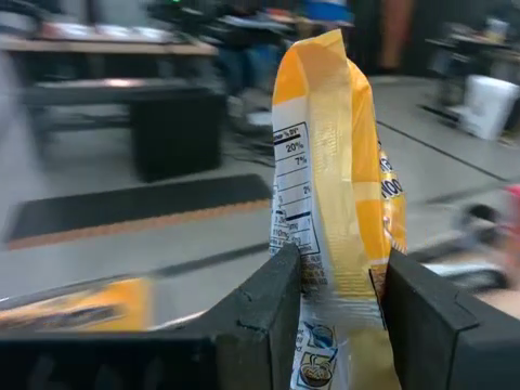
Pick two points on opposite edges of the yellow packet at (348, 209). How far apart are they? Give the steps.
Real size ≈ 4.1 cm
Edges: (272, 209), (404, 209)
Apparent size = 404 - 272 = 132 px
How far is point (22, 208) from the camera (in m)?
2.00
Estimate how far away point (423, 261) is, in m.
0.50
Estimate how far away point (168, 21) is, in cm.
271.4
